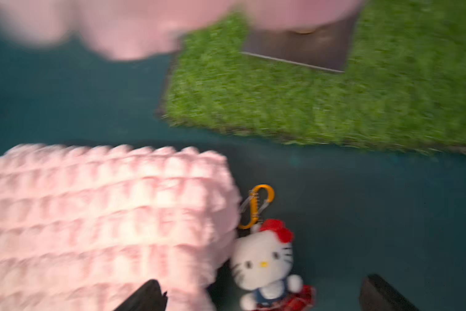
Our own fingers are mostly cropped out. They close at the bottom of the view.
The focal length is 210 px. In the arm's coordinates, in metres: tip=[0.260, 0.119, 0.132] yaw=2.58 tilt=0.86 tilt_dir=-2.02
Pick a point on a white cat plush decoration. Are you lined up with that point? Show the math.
White cat plush decoration: pixel (264, 266)
Going straight down, the gripper lands at: (271, 283)
Error right in the image ≈ -0.005 m
Error up in the image ≈ 0.012 m
Image right, in the arm's axes = (cos(yaw), sin(yaw)) = (cos(2.58), sin(2.58)) = (-0.846, 0.533)
Image up, in the arm's axes = (-sin(yaw), cos(yaw)) = (-0.533, -0.846)
Move = error right × image right + error up × image up = -0.005 × (-0.846, 0.533) + 0.012 × (-0.533, -0.846) = (-0.002, -0.013) m
New position = tip + move = (0.260, 0.119) + (-0.002, -0.013) = (0.258, 0.106) m
Length of the move = √((-0.002)² + (-0.013)²) = 0.013 m
Lined up (within 0.02 m)? 0.013 < 0.02, so yes
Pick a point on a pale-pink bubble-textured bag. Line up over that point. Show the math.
Pale-pink bubble-textured bag: pixel (88, 231)
Going straight down, the gripper lands at: (271, 283)
Error right in the image ≈ -0.156 m
Error up in the image ≈ 0.038 m
Image right, in the arm's axes = (cos(yaw), sin(yaw)) = (cos(2.58), sin(2.58)) = (-0.846, 0.533)
Image up, in the arm's axes = (-sin(yaw), cos(yaw)) = (-0.533, -0.846)
Move = error right × image right + error up × image up = -0.156 × (-0.846, 0.533) + 0.038 × (-0.533, -0.846) = (0.112, -0.115) m
New position = tip + move = (0.260, 0.119) + (0.112, -0.115) = (0.372, 0.004) m
Length of the move = √(0.112² + (-0.115)²) = 0.161 m
Lined up before the move (within 0.02 m)? 0.161 ≥ 0.02, so no
